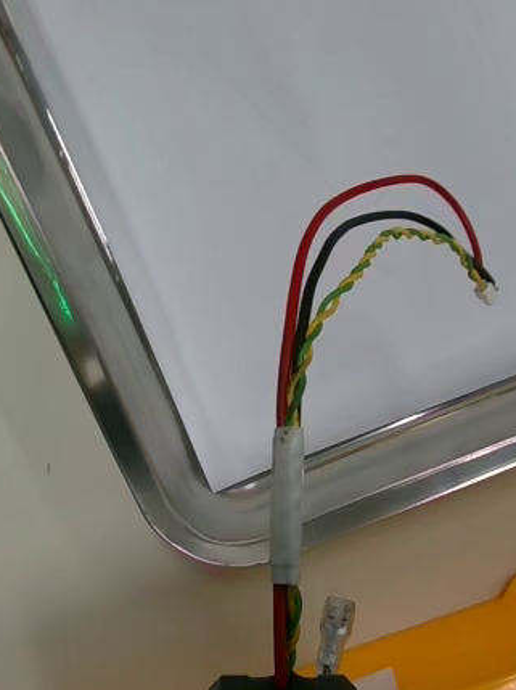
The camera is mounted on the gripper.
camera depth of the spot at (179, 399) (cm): 25.5
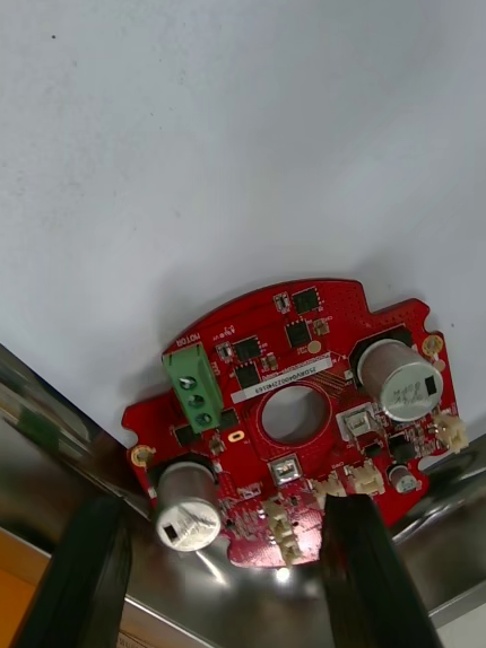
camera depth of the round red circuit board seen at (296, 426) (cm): 13.0
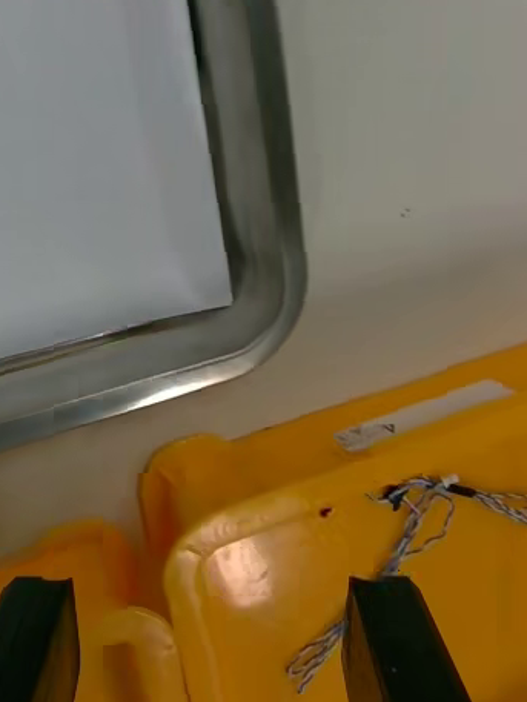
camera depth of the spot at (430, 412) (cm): 28.8
